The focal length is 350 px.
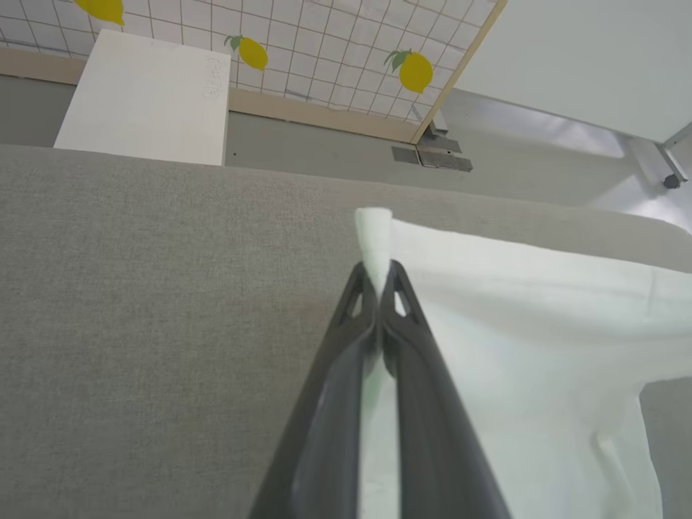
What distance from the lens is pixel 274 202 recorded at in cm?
29.3

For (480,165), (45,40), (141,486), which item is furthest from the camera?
(480,165)

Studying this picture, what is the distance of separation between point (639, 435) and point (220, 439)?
0.31 metres

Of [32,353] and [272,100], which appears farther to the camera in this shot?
[272,100]

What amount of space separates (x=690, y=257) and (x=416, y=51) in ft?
1.90

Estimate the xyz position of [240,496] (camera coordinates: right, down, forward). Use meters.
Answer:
(-0.056, 0.126, 0.193)

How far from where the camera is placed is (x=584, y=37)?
0.85 m

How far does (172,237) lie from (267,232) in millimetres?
65

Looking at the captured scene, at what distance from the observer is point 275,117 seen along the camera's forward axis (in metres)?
0.79

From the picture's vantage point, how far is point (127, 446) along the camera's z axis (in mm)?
189

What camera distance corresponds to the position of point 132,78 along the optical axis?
560 millimetres

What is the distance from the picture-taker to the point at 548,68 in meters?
0.92

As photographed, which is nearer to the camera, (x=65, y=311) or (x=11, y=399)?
(x=11, y=399)

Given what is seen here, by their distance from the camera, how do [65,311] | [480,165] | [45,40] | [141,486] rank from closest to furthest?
[141,486], [65,311], [45,40], [480,165]

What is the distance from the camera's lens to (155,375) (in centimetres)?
20.8

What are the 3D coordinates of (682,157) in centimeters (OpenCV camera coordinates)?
(149.9, -45.4, 145.4)

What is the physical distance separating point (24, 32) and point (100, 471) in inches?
29.44

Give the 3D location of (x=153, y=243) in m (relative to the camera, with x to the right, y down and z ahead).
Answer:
(-0.130, -0.011, 0.245)

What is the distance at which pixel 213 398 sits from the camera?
211 millimetres

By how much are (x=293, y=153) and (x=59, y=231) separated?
1.923ft

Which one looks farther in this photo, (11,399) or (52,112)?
(52,112)

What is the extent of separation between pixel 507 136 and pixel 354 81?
0.59 metres

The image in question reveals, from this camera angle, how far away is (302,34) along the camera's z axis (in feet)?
2.06
